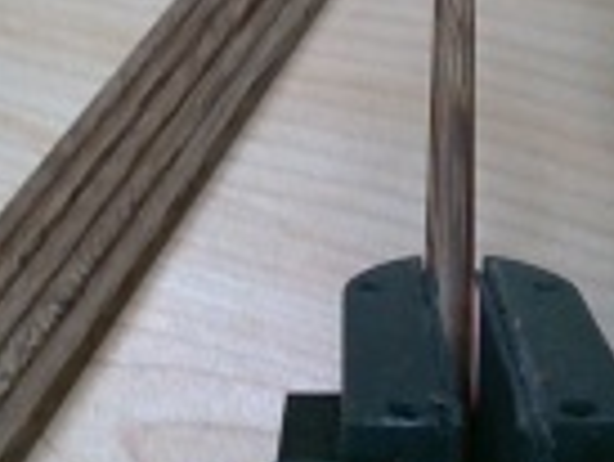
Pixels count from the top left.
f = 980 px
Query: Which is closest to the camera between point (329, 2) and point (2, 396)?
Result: point (2, 396)
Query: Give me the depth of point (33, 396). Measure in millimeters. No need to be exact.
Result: approximately 157 mm
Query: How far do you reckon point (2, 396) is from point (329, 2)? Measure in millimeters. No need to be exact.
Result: approximately 97 mm
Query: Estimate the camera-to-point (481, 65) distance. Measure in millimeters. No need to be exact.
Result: approximately 179 mm
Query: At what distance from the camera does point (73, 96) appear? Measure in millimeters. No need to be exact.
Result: approximately 196 mm
